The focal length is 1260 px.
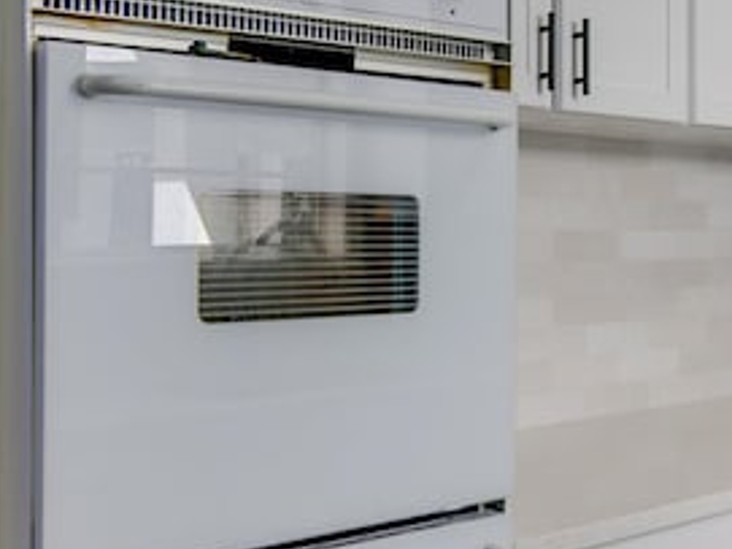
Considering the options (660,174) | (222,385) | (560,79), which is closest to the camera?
(222,385)

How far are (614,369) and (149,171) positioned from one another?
1601 millimetres

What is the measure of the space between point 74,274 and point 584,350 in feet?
5.10

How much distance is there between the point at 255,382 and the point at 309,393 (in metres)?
0.07

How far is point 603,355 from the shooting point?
261 centimetres

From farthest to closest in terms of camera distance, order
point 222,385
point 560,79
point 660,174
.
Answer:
point 660,174, point 560,79, point 222,385

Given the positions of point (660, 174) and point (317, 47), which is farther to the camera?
point (660, 174)

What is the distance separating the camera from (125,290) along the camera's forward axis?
124 cm

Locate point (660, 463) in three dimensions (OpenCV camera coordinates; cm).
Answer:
(50, 33, 212)

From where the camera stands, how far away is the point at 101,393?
4.02 feet

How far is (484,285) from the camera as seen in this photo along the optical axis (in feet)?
4.98

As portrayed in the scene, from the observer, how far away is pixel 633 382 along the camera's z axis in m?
2.67

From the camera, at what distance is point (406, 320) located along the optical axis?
1448mm

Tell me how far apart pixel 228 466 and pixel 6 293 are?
0.27 m

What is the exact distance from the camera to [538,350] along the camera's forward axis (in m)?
2.49

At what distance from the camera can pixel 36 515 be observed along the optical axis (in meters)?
1.20

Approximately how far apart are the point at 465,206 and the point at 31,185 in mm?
515

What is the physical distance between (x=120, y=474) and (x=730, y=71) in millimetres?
1618

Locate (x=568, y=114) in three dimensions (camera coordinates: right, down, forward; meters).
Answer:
(0.35, -0.28, 2.17)

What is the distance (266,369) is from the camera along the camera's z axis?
4.37ft

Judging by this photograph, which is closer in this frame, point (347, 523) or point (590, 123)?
point (347, 523)

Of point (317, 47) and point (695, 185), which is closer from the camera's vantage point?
point (317, 47)

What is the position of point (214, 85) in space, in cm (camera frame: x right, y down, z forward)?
(-14, -18, 125)
